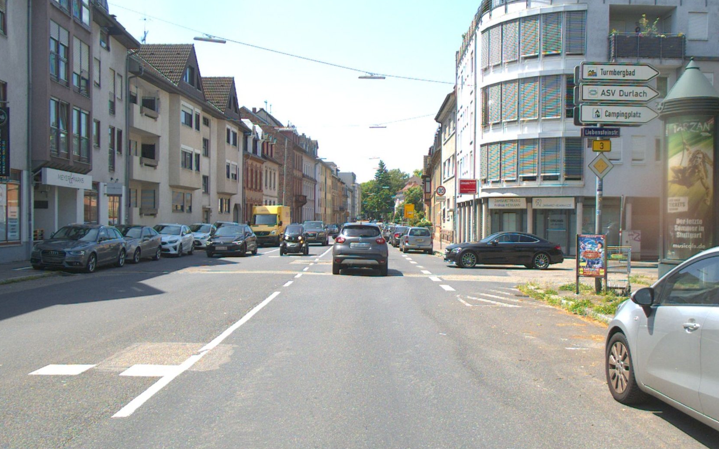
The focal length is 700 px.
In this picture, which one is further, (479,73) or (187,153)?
(187,153)

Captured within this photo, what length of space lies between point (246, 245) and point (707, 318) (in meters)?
29.1

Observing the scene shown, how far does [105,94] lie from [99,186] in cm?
444

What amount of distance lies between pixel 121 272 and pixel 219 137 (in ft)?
120

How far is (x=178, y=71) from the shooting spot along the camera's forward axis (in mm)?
46188

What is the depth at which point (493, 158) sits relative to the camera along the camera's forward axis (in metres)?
34.7

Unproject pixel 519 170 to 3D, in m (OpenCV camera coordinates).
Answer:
(7.66, -2.46, 33.33)

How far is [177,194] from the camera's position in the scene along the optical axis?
47785 mm

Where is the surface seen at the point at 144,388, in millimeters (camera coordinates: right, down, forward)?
(-1960, 1429, 6418)

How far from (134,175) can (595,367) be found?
3519 centimetres

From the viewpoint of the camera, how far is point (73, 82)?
29363 mm

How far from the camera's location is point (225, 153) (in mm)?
57812

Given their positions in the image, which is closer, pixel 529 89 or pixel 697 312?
pixel 697 312

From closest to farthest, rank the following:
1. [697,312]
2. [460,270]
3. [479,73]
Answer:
[697,312] → [460,270] → [479,73]

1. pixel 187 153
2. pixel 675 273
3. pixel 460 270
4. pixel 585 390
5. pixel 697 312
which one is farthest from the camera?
pixel 187 153

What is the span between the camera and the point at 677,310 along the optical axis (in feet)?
17.5

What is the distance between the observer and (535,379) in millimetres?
7082

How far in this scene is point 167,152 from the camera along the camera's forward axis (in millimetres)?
45588

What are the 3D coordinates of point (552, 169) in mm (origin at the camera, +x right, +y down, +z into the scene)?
(8989, -2416, 32387)

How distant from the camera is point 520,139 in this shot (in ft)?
109

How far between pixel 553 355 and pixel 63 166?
2510 cm

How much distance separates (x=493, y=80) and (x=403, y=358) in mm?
28396
